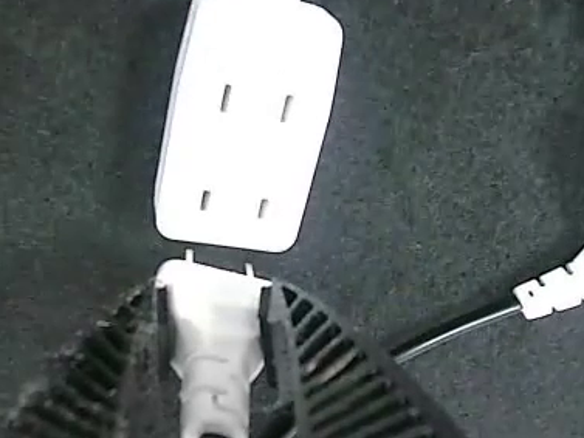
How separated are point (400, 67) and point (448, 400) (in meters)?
0.100

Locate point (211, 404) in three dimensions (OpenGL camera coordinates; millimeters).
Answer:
(-13, -30, -113)

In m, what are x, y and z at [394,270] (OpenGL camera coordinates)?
(0.026, -0.013, -0.179)

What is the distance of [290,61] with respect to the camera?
5.29 inches

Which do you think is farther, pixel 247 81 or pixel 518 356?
pixel 518 356

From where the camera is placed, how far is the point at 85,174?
5.93 inches

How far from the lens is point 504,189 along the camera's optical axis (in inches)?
6.91

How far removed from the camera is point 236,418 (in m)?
0.113

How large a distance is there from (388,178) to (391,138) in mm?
10

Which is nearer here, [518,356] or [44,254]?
[44,254]

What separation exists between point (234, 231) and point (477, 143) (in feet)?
0.211

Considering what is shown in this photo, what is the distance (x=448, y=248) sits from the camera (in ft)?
0.589

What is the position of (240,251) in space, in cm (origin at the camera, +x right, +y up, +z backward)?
(-1.2, -0.8, -16.7)

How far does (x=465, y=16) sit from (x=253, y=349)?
0.286ft

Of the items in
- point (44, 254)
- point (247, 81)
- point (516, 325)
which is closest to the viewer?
point (247, 81)

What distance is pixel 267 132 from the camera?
0.139 meters

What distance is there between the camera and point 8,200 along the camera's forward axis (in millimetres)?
150

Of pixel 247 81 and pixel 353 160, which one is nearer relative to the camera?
pixel 247 81

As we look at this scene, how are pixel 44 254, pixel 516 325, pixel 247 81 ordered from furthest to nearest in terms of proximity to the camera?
pixel 516 325
pixel 44 254
pixel 247 81

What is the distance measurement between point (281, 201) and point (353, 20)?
0.138 ft

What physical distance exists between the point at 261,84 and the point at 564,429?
0.500 feet

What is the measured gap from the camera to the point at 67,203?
152 mm

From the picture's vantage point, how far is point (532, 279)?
0.190 metres
